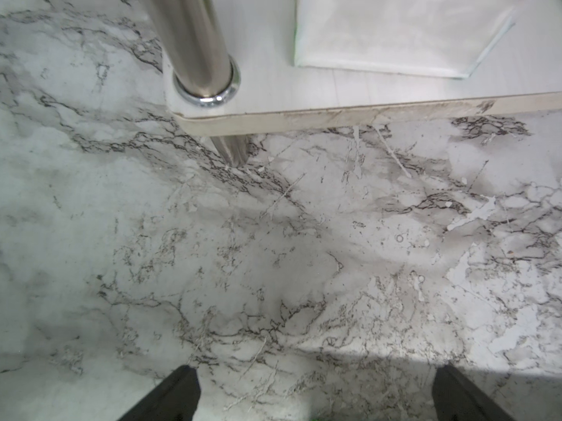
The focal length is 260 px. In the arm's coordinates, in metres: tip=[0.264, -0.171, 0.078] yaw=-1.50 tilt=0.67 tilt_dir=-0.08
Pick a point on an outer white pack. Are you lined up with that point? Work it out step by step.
Outer white pack: at (432, 37)
Where the gripper would land, going straight down: (297, 338)
Offset right in the image: about 0.050 m
Offset up in the image: about 0.130 m
Image right, in the arm's axes = (cos(yaw), sin(yaw)) = (cos(-1.50), sin(-1.50)) = (0.071, -0.997)
Image up, in the arm's axes = (-sin(yaw), cos(yaw)) = (0.997, 0.071)
Move = offset right * image right + offset up * image up = 0.050 * (0.071, -0.997) + 0.130 * (0.997, 0.071) = (0.133, -0.041) m
Target = tip + move = (0.264, -0.171) + (0.133, -0.041) = (0.397, -0.212) m
Length of the move = sqrt(0.133^2 + (-0.041)^2) = 0.139 m
Lined up (within 0.02 m)? 0.139 >= 0.02, so no
